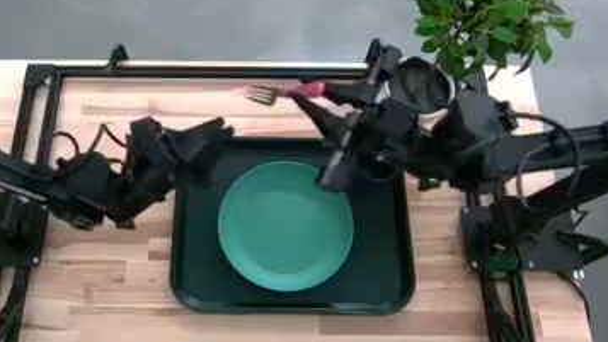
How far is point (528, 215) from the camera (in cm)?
87.3
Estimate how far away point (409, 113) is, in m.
0.556
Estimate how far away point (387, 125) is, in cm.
55.7
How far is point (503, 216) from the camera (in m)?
0.907
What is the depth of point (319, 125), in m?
0.641
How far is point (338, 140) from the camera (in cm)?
60.2
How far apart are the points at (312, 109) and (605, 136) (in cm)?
35.7
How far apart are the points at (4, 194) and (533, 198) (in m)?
0.867
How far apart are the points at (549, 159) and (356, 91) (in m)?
0.250
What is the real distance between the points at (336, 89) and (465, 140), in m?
0.149
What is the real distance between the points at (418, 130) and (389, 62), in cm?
8.4
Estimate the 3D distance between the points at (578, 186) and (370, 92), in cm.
40.4
